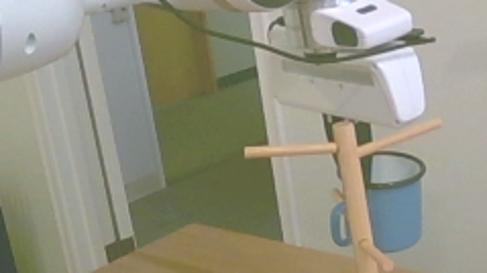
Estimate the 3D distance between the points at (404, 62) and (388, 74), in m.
0.022
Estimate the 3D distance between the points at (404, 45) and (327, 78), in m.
0.096
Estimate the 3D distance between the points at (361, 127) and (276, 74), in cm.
11.9
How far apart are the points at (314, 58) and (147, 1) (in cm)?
16.6
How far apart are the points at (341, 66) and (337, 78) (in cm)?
1.4
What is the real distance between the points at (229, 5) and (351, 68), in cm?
13.9
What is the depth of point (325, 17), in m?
0.740
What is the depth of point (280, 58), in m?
0.851
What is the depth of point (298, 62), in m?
0.832
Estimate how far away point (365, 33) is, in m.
0.715
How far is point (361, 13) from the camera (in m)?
0.739
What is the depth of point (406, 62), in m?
0.735
